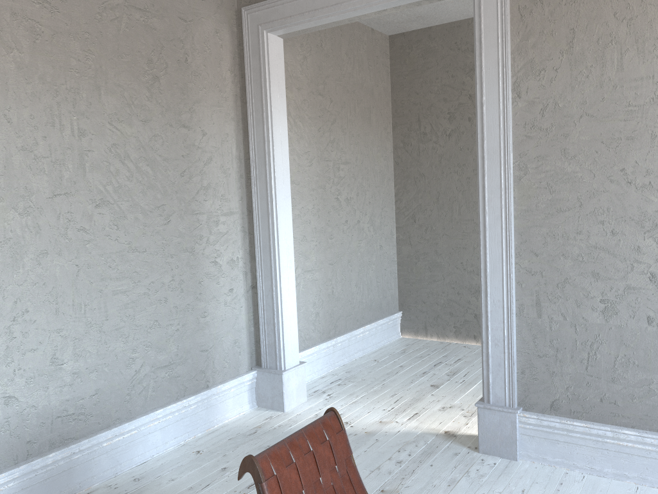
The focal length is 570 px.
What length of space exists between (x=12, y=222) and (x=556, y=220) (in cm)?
284

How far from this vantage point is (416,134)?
19.9 feet

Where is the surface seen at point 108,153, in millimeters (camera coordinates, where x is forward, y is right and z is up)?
(3314, -1429, 544)

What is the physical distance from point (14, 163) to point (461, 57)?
427 centimetres

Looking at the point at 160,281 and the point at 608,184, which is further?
the point at 160,281

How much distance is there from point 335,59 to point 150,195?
98.2 inches

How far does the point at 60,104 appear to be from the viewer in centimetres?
307

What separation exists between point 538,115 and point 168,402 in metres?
2.87

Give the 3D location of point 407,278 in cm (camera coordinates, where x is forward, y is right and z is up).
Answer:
(629, 59, -35)

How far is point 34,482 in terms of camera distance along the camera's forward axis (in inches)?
116

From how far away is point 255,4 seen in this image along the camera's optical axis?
4.05 meters

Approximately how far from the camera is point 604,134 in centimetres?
295

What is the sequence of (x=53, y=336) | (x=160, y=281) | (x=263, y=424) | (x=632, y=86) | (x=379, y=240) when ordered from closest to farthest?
(x=632, y=86), (x=53, y=336), (x=160, y=281), (x=263, y=424), (x=379, y=240)

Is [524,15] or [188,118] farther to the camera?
[188,118]

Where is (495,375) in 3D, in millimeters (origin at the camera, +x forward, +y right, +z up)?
(3358, 839, -756)

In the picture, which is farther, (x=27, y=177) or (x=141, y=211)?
(x=141, y=211)

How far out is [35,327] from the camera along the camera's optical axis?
117 inches

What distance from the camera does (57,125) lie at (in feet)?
10.0

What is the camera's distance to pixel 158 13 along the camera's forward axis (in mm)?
3607

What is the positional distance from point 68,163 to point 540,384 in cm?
290

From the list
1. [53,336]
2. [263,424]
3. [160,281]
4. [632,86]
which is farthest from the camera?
[263,424]

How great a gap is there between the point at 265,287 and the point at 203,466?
4.38 ft

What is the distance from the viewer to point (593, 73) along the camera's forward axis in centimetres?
295
